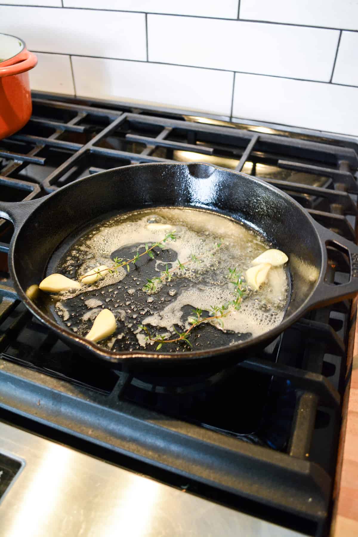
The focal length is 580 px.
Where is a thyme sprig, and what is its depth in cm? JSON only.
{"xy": [198, 313], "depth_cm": 54.8}
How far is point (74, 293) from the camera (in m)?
0.582
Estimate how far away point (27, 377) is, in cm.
48.9
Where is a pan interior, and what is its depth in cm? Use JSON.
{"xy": [155, 195], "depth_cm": 70.6}
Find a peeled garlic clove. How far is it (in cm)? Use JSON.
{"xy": [58, 283], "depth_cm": 58.0}
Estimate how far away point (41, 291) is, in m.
0.583
